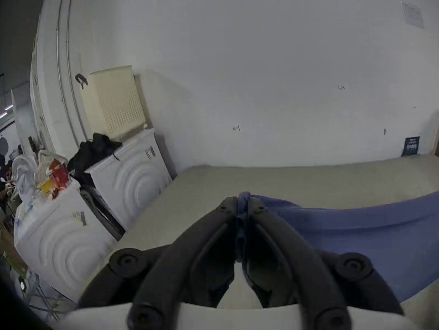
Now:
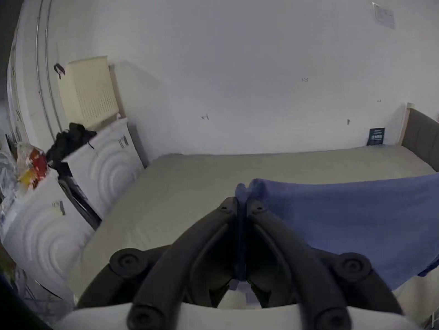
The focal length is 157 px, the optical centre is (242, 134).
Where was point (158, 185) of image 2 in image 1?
[186, 199]
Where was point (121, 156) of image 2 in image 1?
[148, 167]
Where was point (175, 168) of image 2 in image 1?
[204, 181]
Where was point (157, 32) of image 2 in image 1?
[183, 40]
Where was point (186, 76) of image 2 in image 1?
[216, 85]
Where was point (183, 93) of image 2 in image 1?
[212, 103]
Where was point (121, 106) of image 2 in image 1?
[147, 116]
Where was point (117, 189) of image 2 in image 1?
[143, 200]
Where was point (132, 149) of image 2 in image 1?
[159, 159]
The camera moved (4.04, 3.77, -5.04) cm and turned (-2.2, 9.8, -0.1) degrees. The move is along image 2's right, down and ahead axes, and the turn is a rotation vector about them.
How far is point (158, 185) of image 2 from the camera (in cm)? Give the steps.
Match in image 1: (186, 199)
Lens distortion: too large to triangulate
Estimated depth ≈ 80.4 cm
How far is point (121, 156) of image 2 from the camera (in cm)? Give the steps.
Match in image 1: (148, 167)
Lens distortion: too large to triangulate
Estimated depth ≈ 87.2 cm
